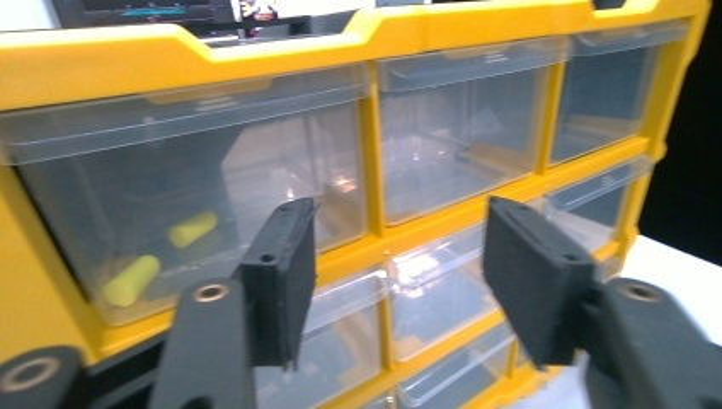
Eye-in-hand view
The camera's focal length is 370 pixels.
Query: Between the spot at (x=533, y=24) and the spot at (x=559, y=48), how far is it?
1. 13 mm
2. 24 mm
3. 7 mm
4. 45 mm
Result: 2
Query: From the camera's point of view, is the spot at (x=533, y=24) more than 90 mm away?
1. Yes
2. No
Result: 1
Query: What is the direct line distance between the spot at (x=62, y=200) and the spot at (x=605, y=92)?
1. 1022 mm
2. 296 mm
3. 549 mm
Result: 2
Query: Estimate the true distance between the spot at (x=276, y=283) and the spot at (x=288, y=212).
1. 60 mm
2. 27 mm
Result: 2
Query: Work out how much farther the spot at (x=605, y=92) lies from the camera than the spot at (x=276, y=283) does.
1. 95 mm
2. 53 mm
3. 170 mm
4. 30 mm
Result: 3
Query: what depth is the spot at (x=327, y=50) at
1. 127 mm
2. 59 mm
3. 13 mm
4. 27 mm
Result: 1
